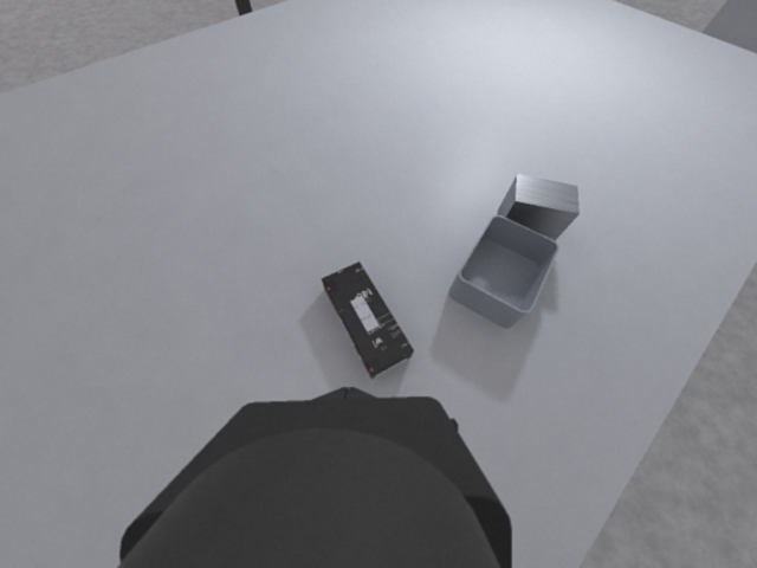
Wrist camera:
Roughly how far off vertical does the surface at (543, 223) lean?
0°.
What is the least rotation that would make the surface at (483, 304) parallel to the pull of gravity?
0°.
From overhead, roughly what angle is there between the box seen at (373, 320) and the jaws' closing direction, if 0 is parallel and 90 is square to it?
63°.
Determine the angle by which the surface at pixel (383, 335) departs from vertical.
90°.
